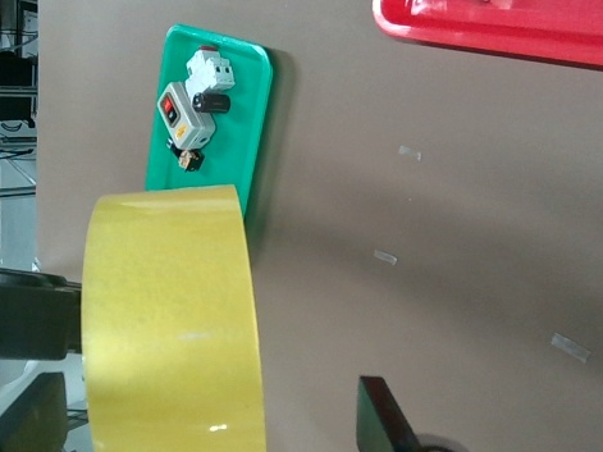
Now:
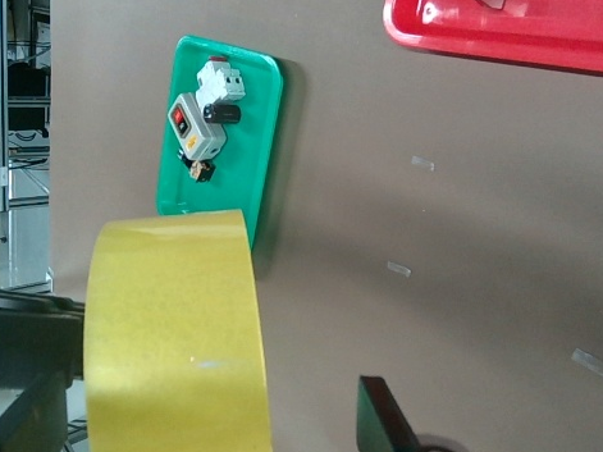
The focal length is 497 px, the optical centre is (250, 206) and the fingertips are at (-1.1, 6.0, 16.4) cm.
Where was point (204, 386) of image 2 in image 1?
[198, 347]
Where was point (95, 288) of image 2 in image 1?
[92, 255]
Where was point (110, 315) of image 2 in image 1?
[107, 281]
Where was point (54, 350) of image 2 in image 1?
[49, 322]
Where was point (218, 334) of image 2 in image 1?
[212, 299]
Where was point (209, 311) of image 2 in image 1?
[203, 277]
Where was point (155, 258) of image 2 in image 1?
[151, 227]
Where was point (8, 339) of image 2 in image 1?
[3, 311]
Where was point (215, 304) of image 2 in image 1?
[209, 270]
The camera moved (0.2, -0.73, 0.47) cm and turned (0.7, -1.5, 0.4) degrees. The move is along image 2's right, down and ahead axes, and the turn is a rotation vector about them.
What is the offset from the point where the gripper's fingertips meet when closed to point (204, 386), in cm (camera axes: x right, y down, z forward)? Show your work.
Same point in image 1: (198, 347)
Lens distortion: small
With the camera's turn undone = (198, 347) rotated by (-0.7, 1.5, -0.4) degrees = (212, 354)
Shift in y = 354 - 386 = -32 px
Pixels from centre = 354 - 206 = 148 px
Depth = (focal length * move down - pixels from centre * move ahead) / shift = (497 * (-0.73) - 148 * 0.47) / (-32) = (-362.81 - 69.56) / (-32) = -432.37 / (-32) = 13.5 cm
Right of the camera = (x - centre x) * depth / focal length = (204 - 250) * 13.5 / 497 = -1.2 cm
Down from the camera = (y - centre y) * depth / focal length = (386 - 206) * 13.5 / 497 = 4.9 cm
From the fingertips = (right, down, depth) - fingertips = (-1.2, 4.9, 13.5) - (-1.1, 6.0, 16.4) = (-0.1, -1.1, -2.9) cm
If I closed now, would that point be between the fingertips? maybe
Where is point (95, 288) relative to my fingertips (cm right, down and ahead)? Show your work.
Same point in image 1: (92, 255)
Lens distortion: small
With the camera's turn undone = (92, 255) rotated by (-0.7, 1.5, -0.4) degrees = (106, 262)
Shift in y = 262 - 288 = -26 px
Pixels from centre = 262 - 206 = 56 px
Depth = (focal length * move down - pixels from centre * move ahead) / shift = (497 * (-0.73) - 56 * 0.47) / (-26) = (-362.81 - 26.32) / (-26) = -389.13 / (-26) = 15.0 cm
Right of the camera = (x - centre x) * depth / focal length = (95 - 250) * 15.0 / 497 = -4.7 cm
Down from the camera = (y - centre y) * depth / focal length = (288 - 206) * 15.0 / 497 = 2.5 cm
From the fingertips = (right, down, depth) - fingertips = (-4.7, 2.5, 15.0) - (-1.1, 6.0, 16.4) = (-3.6, -3.5, -1.4) cm
If I closed now, would that point be between the fingertips? no
